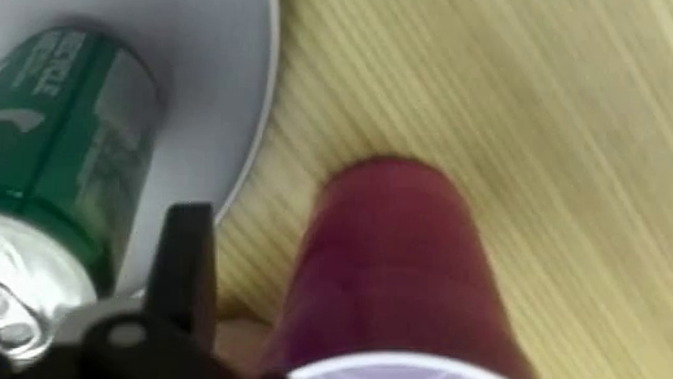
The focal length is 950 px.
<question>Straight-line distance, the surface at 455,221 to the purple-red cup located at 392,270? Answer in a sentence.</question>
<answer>My estimate is 48 mm.</answer>
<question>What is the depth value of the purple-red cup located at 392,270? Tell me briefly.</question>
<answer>Looks like 252 mm.</answer>
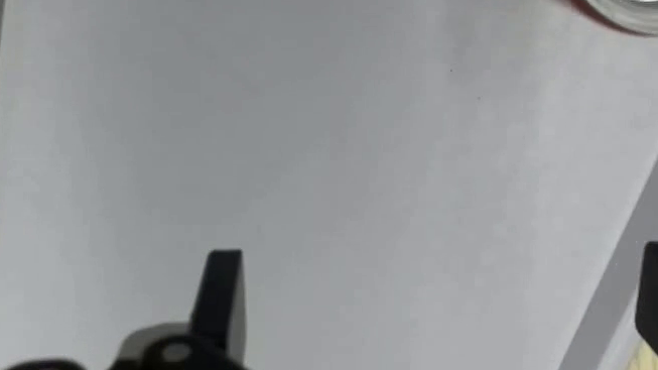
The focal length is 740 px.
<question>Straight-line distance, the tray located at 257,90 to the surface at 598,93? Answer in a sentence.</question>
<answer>My estimate is 133 mm.</answer>
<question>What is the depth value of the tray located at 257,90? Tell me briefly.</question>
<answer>Looks like 296 mm.</answer>
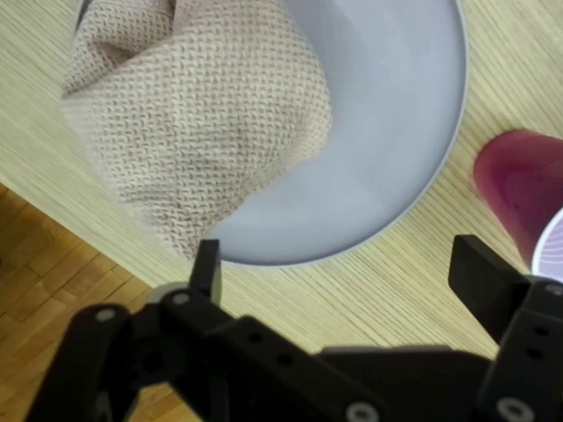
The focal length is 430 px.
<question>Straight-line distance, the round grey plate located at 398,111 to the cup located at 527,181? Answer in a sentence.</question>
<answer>My estimate is 94 mm.</answer>
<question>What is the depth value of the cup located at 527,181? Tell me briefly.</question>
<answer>Looks like 259 mm.</answer>
